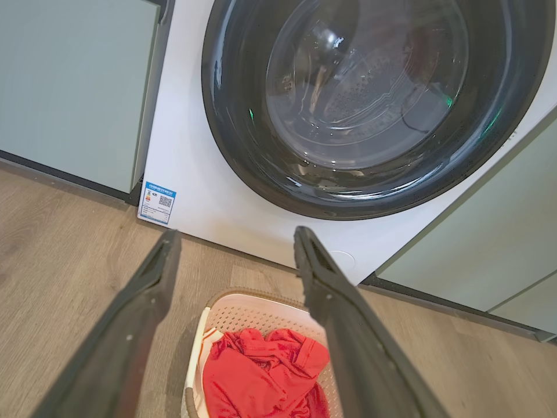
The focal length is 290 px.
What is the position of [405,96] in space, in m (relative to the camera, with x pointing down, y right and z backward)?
(-0.183, 0.205, -0.477)

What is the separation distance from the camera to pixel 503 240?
711 mm

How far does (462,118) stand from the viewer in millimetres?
464

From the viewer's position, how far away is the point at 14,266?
0.478 metres

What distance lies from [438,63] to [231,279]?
1.881 ft

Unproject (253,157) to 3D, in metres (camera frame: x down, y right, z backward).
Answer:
(-0.093, -0.045, -0.502)

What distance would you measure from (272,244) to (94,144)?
0.446 meters

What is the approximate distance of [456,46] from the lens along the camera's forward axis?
41.7 cm

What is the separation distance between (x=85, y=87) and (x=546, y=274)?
3.859ft

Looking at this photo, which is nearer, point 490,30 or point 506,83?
point 490,30

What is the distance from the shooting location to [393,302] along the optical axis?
2.916 ft

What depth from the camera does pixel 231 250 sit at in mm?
737

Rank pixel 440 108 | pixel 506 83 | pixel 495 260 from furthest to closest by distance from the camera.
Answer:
pixel 495 260 > pixel 440 108 > pixel 506 83

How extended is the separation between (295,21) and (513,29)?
28.5cm

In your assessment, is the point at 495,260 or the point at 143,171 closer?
the point at 143,171

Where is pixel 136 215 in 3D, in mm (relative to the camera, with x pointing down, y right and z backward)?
(16, -359, -682)

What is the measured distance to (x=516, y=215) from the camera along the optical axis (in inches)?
25.95

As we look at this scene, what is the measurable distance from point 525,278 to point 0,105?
130.8 centimetres

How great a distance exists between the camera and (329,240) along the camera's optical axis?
2.214 ft

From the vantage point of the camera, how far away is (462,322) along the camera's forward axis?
0.969 metres

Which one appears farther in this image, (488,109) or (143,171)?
(143,171)

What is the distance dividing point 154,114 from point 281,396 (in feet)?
1.715

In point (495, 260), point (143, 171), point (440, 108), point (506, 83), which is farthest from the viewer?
point (495, 260)
